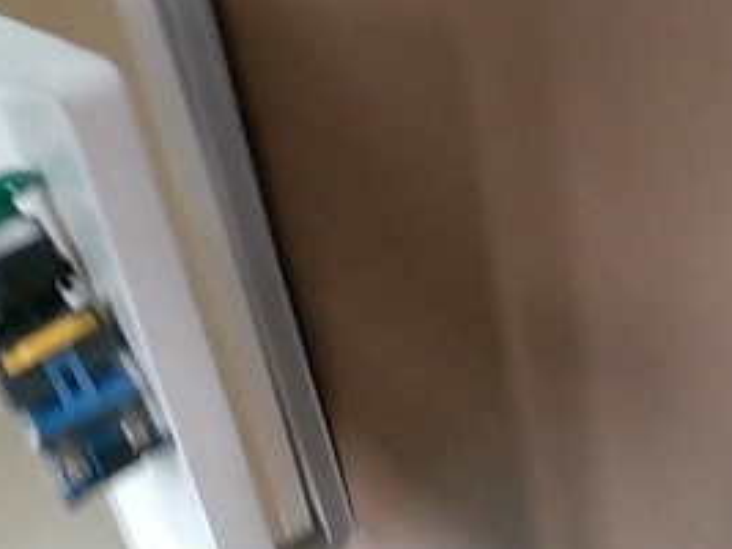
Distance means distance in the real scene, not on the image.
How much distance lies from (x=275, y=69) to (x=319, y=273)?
0.240 feet

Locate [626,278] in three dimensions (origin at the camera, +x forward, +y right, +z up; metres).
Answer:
(0.219, 0.050, -0.001)

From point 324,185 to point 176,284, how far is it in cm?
11.9

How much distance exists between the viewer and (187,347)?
0.218 metres

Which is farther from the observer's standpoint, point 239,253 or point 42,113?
point 239,253

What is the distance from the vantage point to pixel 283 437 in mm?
414

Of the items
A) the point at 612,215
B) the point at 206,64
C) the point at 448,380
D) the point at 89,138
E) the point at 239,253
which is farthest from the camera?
the point at 239,253

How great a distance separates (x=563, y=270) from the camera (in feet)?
0.774

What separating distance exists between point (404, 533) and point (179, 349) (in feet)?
0.641

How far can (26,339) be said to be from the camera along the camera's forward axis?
25.5cm

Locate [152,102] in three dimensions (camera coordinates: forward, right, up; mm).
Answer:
(346, -71, 57)

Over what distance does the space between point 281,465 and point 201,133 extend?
14.0 centimetres

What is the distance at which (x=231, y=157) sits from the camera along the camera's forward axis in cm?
35.9

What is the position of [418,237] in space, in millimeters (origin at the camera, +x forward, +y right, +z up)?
(287, 13, 10)

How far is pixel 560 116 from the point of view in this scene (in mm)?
214

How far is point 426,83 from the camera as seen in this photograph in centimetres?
25.1

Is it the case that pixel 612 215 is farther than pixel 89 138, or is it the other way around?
pixel 612 215

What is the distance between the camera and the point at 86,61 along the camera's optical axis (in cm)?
19.6

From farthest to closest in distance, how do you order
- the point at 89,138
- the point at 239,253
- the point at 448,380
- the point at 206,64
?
1. the point at 239,253
2. the point at 206,64
3. the point at 448,380
4. the point at 89,138

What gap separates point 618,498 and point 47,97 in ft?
0.513

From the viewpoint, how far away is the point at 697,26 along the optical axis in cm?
17.5
